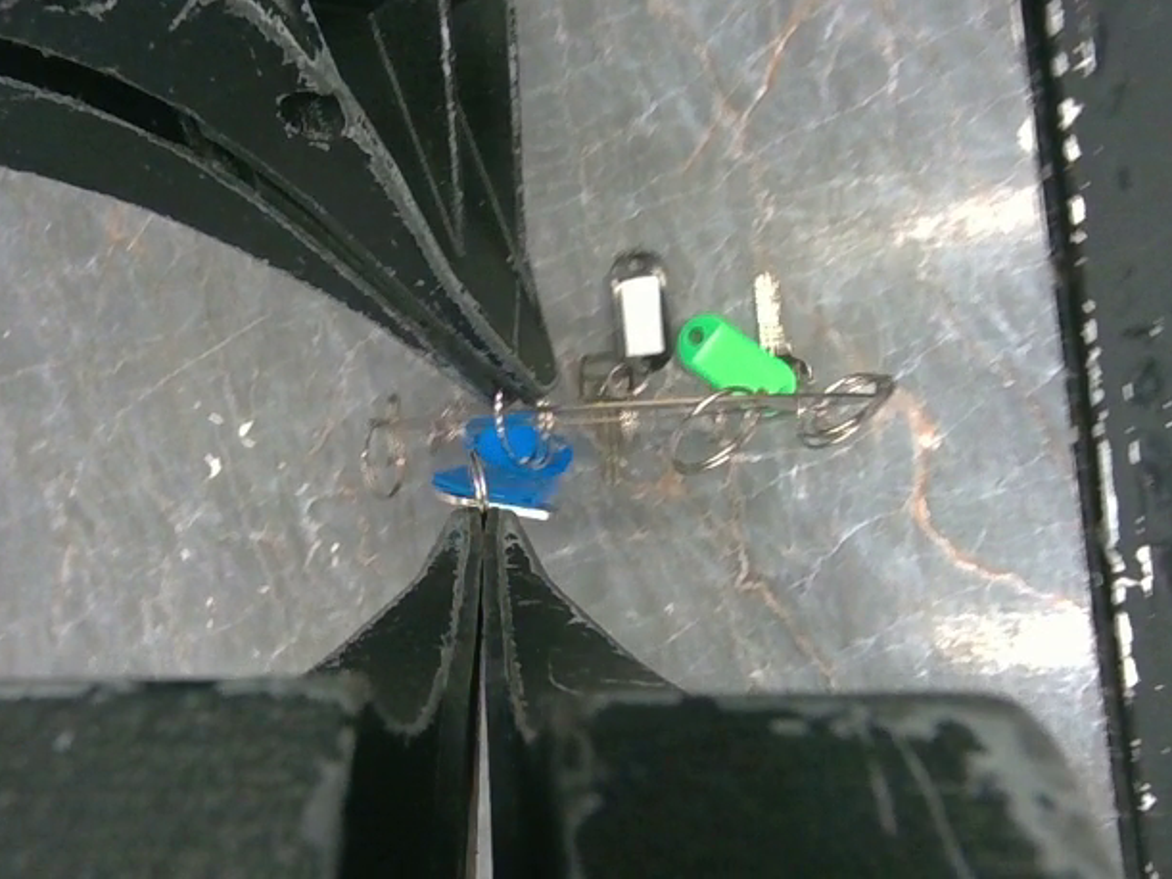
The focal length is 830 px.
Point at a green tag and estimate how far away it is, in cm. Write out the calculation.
Location: (722, 356)
Opposite edges: (681, 327), (773, 393)
Size in pixels = √((773 − 681)² + (393 − 327)²) = 113 px
Physical size ≈ 4.2 cm
Distance from the camera = focal length × physical size ÷ size in pixels = 830 × 4.2 ÷ 113 = 30.8 cm
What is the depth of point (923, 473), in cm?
29.1
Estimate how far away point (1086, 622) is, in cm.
27.3
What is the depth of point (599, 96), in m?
0.334
